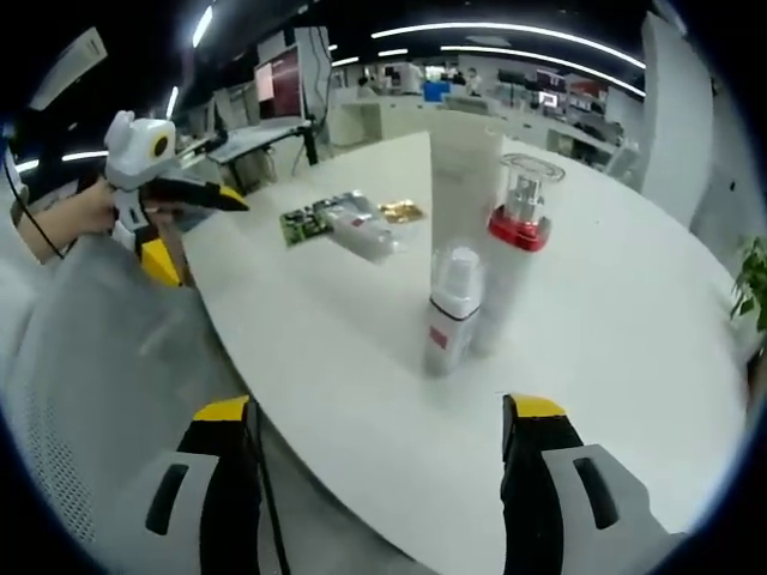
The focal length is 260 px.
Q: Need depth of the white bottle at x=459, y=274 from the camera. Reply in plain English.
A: 13.7 cm or so.
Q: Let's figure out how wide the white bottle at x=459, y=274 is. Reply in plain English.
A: I'd put it at 3.1 cm.
